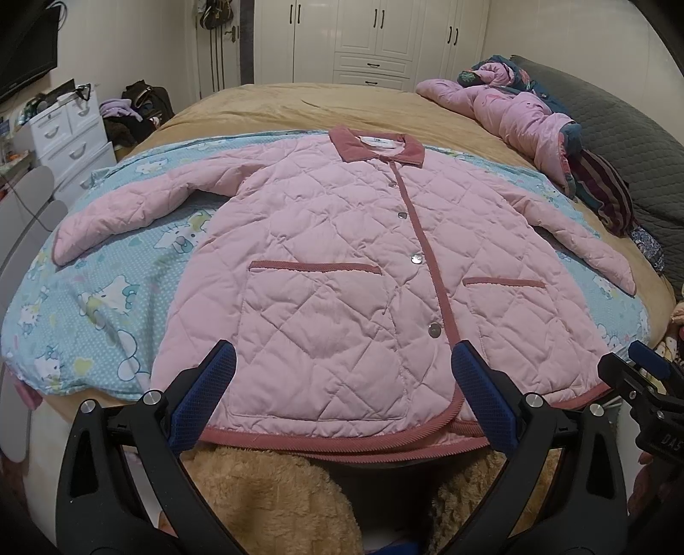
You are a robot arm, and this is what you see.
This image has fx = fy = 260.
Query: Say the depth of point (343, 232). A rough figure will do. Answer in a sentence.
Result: Point (343, 232) has a depth from the camera of 0.34 m.
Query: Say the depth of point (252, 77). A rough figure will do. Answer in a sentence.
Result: Point (252, 77) has a depth from the camera of 2.02 m.
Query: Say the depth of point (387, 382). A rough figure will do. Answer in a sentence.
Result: Point (387, 382) has a depth from the camera of 0.21 m.
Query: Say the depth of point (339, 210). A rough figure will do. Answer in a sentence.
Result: Point (339, 210) has a depth from the camera of 0.38 m.
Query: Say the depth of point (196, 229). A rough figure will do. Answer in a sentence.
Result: Point (196, 229) has a depth from the camera of 0.35 m.
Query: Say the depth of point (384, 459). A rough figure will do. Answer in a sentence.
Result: Point (384, 459) has a depth from the camera of 0.17 m.
